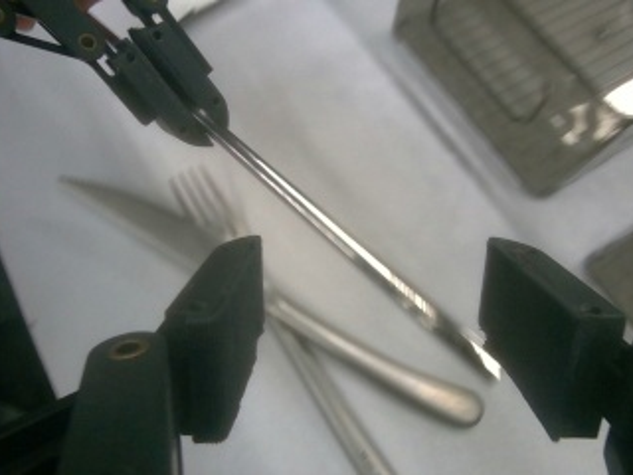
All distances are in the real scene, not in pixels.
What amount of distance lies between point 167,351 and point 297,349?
0.143m

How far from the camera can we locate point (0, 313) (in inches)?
10.09

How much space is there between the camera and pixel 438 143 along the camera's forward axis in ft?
0.827

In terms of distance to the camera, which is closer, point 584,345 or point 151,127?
point 584,345

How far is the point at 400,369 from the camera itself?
20.0 cm

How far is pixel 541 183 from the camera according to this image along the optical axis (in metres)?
0.227

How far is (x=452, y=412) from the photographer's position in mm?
195

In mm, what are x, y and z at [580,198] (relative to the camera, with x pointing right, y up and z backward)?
(152, 22, -241)

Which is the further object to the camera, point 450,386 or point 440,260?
point 440,260

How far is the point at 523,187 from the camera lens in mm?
243

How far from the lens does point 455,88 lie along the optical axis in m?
0.251

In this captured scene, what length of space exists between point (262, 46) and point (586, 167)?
203mm

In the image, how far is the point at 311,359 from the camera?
8.02 inches

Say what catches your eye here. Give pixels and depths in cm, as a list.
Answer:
- knife [113, 202]: 21.6 cm
- fork [202, 202]: 23.3 cm

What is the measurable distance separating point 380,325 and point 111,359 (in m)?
0.164

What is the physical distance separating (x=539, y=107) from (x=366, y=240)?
10.6 cm

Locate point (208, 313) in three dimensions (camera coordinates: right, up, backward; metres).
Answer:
(-0.017, -0.012, -0.069)

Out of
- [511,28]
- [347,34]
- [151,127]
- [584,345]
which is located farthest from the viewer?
[347,34]
